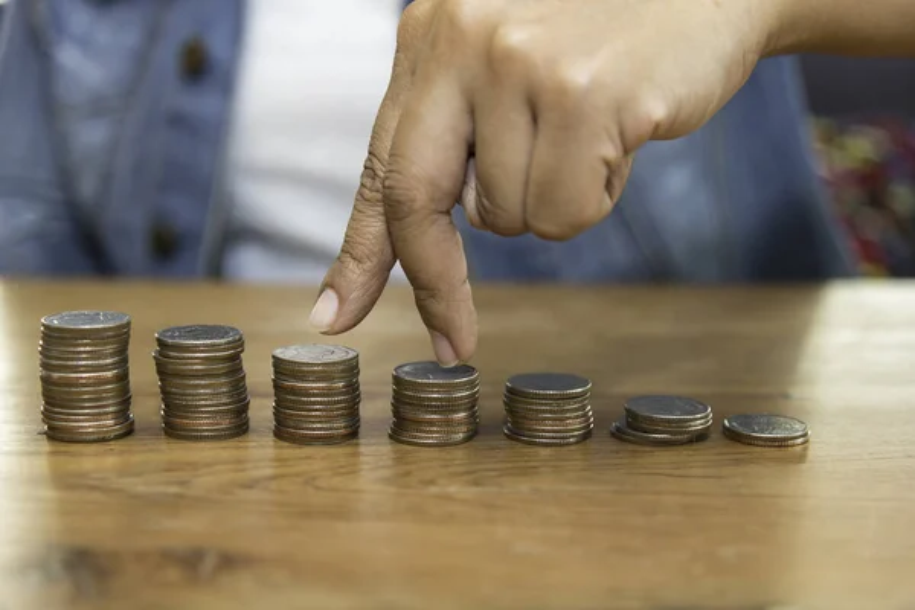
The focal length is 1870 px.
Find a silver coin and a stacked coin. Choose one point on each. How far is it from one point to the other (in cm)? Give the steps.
Silver coin: at (648, 438), depth: about 49.1 cm
Stacked coin: at (86, 375), depth: about 49.4 cm
Offset across the image: about 14.9 cm
Depth offset = 49.4 - 49.1 = 0.3 cm
Distance = sqrt(offset across the image^2 + depth offset^2) = sqrt(14.9^2 + 0.3^2) = 14.9 cm
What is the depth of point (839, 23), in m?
0.571
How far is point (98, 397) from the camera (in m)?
0.492
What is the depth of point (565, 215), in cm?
47.7
